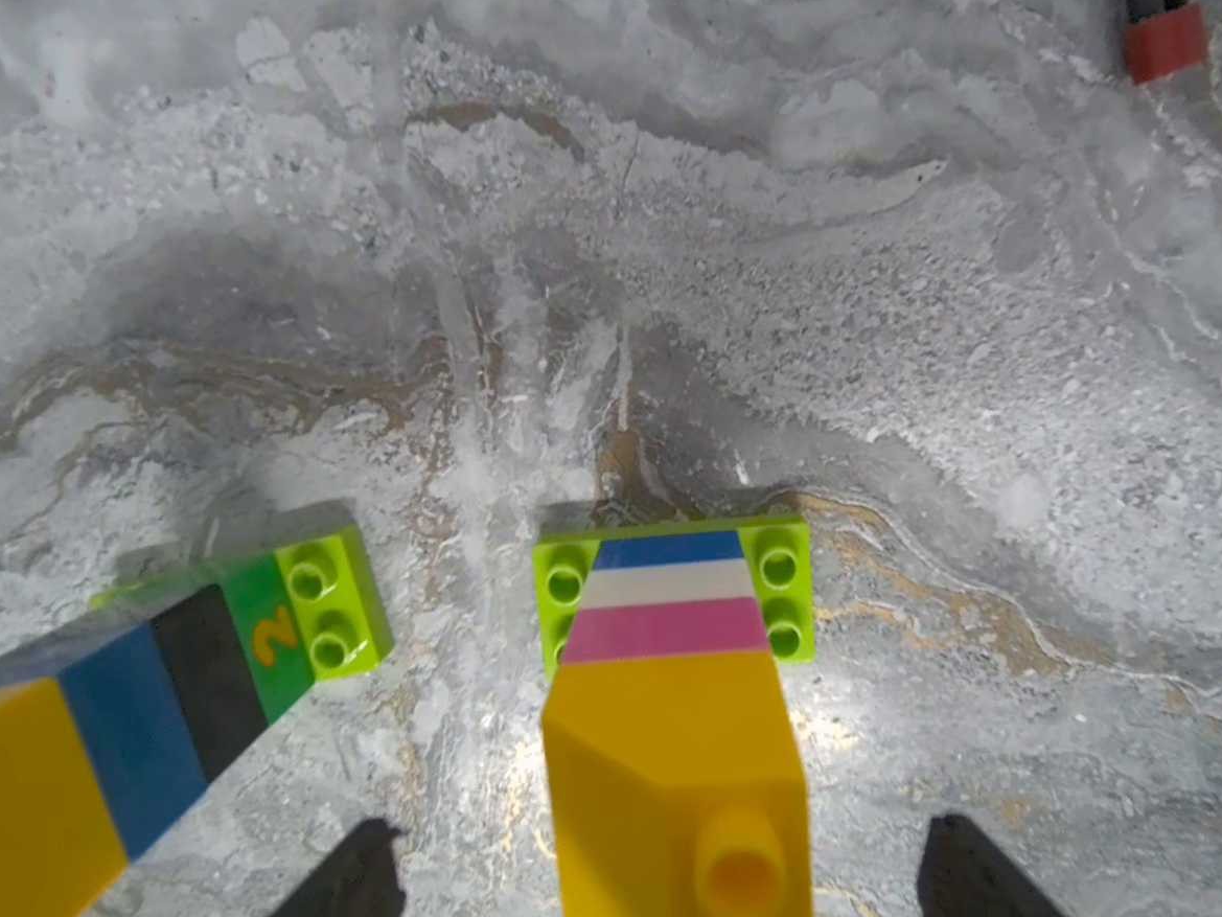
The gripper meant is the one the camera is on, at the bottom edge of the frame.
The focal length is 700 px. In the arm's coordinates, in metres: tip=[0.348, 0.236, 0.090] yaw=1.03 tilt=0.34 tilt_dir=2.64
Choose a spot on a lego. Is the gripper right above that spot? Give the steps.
Lego: pixel (679, 826)
Going straight down, the gripper lands at: (673, 861)
Error right in the picture ~ 0.001 m
Error up in the picture ~ 0.018 m
Picture right, in the arm's axes = (cos(yaw), sin(yaw)) = (cos(1.03), sin(1.03)) = (0.515, 0.857)
Picture up, in the arm's axes = (-sin(yaw), cos(yaw)) = (-0.857, 0.515)
Move = error right * picture right + error up * picture up = 0.001 * (0.515, 0.857) + 0.018 * (-0.857, 0.515) = (-0.015, 0.010) m
Target = tip + move = (0.348, 0.236) + (-0.015, 0.010) = (0.333, 0.246) m
Distance to move = sqrt((-0.015)**2 + 0.010**2) = 0.018 m
Lined up (within 0.02 m)? 0.018 < 0.02, so yes
